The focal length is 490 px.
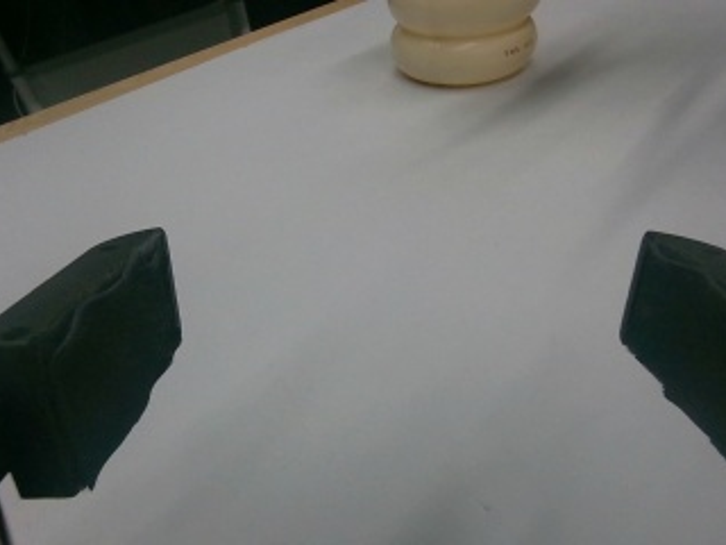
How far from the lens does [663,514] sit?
0.128 meters

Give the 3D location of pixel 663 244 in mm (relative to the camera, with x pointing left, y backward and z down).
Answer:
(-51, -83, -5)

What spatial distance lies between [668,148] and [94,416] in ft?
0.956

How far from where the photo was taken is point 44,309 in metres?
0.067

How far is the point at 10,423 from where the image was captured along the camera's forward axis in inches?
2.48

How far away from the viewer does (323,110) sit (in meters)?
0.344

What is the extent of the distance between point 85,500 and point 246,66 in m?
0.374

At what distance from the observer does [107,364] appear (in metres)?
0.072

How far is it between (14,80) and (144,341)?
181.7cm

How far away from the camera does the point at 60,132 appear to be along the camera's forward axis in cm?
36.2

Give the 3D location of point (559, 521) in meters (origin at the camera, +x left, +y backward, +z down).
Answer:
(-0.052, -0.130, 0.066)

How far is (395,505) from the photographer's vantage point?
0.138 metres

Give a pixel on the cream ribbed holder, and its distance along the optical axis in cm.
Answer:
(463, 44), 32.0 cm

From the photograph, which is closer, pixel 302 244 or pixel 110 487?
pixel 110 487

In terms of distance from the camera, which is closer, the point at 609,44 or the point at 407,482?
the point at 407,482

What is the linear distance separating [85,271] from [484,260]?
16.4 centimetres

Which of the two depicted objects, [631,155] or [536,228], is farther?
[631,155]

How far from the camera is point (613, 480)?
0.448 feet
